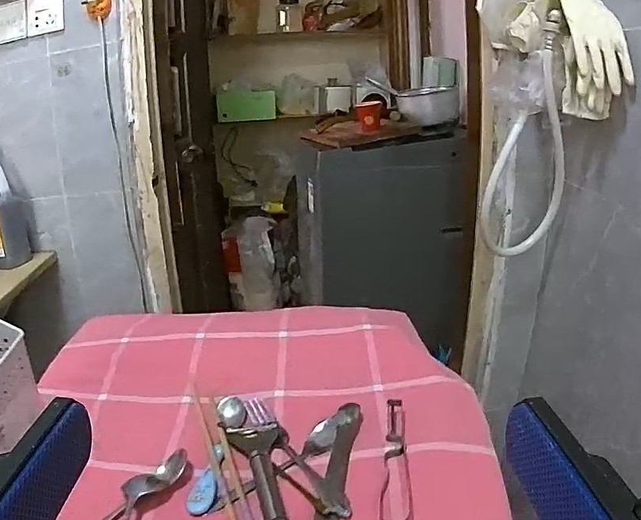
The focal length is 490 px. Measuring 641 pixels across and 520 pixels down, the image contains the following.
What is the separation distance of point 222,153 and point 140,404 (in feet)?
6.010

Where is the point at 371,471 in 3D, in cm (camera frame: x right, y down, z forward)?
(4.4, 17.5, 38.0)

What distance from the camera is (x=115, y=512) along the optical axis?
1.123 feet

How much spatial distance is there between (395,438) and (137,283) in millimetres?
744

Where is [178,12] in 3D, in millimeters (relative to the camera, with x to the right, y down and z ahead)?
(-485, -869, 1507)

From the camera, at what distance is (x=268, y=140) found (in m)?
2.179

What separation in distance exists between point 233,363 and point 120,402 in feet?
0.452

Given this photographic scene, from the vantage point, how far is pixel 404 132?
4.355 ft

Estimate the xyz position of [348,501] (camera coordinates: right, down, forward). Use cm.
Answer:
(2.3, 18.8, 34.9)

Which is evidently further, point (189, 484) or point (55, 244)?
point (55, 244)

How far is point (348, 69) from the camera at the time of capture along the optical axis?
214.5cm

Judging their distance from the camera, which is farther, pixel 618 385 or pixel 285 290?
pixel 285 290

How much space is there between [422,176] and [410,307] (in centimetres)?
39.9

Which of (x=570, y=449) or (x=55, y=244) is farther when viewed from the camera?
(x=55, y=244)

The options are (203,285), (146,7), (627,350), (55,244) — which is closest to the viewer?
(627,350)

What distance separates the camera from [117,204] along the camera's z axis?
0.925 m

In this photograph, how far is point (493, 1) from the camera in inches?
31.76

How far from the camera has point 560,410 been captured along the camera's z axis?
920 mm

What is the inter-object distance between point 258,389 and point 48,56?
30.54 inches

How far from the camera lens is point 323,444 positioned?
42.3 cm

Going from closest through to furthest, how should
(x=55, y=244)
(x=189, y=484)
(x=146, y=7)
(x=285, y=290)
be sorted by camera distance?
1. (x=189, y=484)
2. (x=146, y=7)
3. (x=55, y=244)
4. (x=285, y=290)

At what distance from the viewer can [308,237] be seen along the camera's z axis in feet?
5.068

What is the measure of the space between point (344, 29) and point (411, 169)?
1.052 metres
